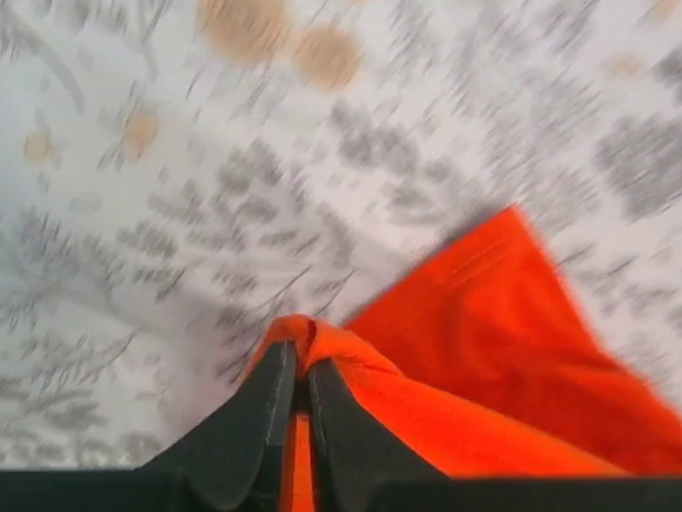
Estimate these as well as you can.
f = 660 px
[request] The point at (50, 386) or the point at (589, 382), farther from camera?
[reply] point at (589, 382)
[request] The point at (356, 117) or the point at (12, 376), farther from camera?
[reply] point at (356, 117)
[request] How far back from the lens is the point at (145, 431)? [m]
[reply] 0.272
